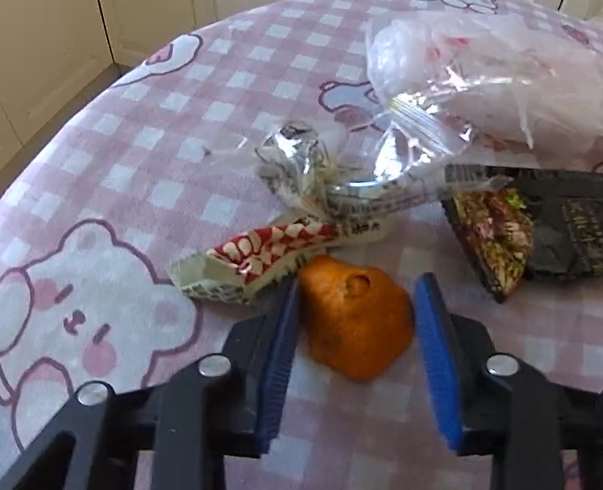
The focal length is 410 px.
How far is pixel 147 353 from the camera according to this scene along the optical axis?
0.396 feet

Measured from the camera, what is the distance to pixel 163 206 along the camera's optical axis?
0.492 ft

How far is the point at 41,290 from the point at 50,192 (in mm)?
46

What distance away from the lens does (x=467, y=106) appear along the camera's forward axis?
0.424ft

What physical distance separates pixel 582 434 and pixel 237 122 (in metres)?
0.167

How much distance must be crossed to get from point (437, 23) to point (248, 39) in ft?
0.373

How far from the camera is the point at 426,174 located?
120 mm

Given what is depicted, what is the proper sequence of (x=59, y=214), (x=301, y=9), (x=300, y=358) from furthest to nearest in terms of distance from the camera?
1. (x=301, y=9)
2. (x=59, y=214)
3. (x=300, y=358)

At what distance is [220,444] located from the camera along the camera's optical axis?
2.83 inches

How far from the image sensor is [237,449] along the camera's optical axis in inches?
2.87

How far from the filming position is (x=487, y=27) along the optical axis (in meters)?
0.133

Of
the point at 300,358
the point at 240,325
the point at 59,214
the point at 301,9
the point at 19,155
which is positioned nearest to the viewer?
the point at 240,325

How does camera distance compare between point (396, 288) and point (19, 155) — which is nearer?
point (396, 288)

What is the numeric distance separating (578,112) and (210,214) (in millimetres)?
146

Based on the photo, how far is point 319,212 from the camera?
4.91 inches

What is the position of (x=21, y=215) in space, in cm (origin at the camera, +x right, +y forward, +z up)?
(-12.0, 14.5, 0.7)

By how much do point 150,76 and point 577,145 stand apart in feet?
0.670

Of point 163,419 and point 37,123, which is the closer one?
point 163,419

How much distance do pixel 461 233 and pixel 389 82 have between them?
6.0 centimetres

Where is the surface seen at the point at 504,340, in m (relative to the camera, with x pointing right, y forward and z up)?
(0.065, 0.122, -0.034)

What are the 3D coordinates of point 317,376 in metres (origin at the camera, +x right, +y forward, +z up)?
(0.004, 0.119, -0.039)

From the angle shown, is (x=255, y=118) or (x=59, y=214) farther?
(x=255, y=118)

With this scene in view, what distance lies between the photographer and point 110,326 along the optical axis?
125 mm
